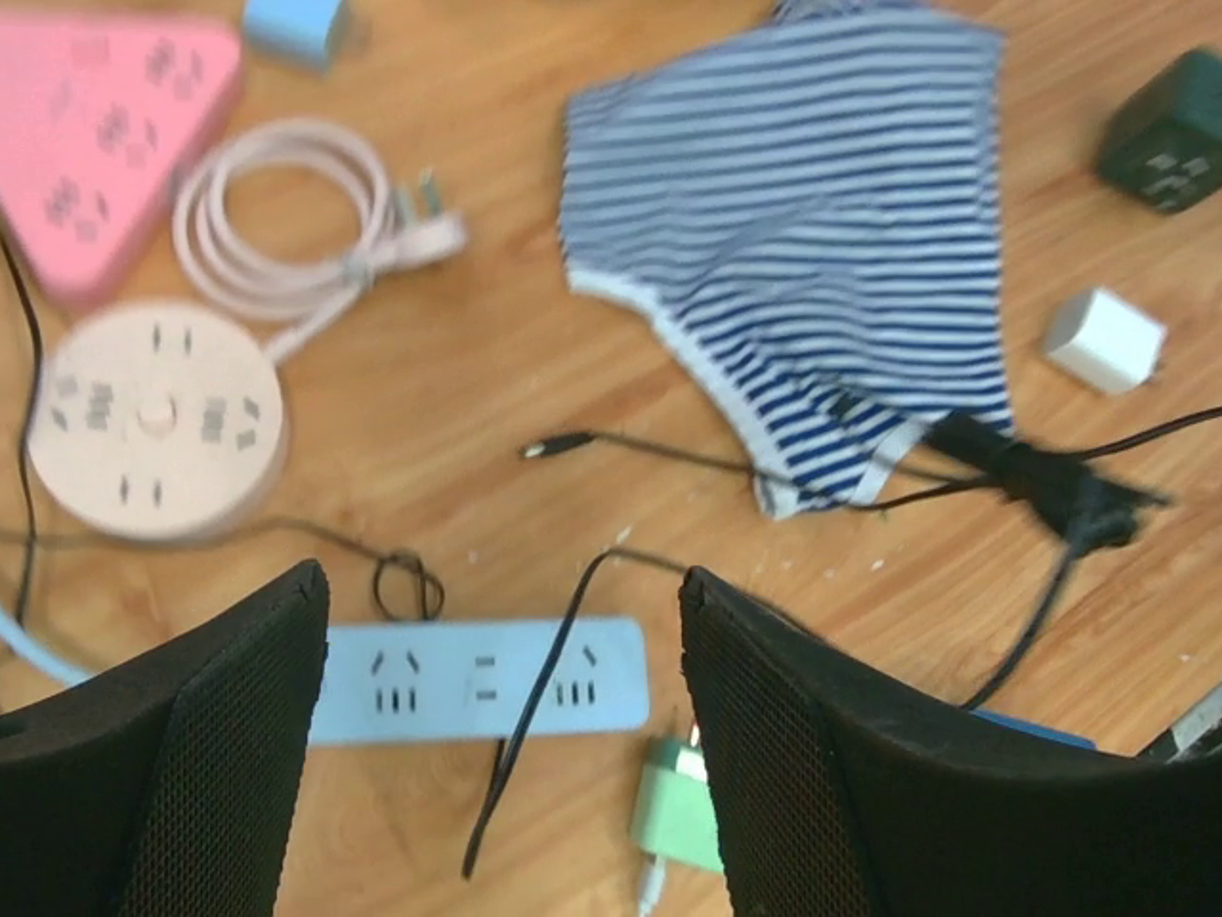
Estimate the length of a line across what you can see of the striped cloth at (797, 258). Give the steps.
True span ≈ 22.9 cm
Opposite edges: (568, 264), (1000, 253)
Span in pixels = √((1000 − 568)² + (264 − 253)²) = 432 px
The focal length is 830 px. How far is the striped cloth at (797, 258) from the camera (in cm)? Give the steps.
Distance from the camera = focal length × true span ÷ span in pixels = 830 × 22.9 ÷ 432 = 44.0 cm
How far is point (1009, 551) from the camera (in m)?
0.405
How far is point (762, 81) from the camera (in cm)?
41.4
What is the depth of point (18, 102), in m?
0.350
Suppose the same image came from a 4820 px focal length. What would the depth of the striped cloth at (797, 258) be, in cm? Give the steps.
Distance from the camera = focal length × true span ÷ span in pixels = 4820 × 22.9 ÷ 432 = 255.5 cm
